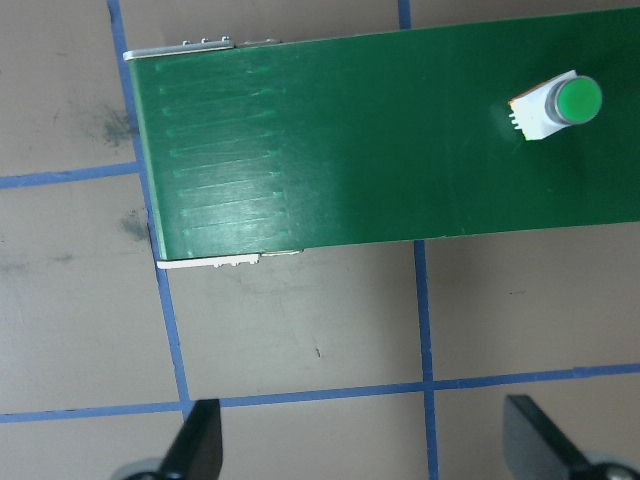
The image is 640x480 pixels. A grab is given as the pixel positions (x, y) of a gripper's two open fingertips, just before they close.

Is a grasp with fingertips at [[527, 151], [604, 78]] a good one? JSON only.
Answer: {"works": true}

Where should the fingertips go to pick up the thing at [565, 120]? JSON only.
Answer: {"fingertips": [[524, 82], [583, 126]]}

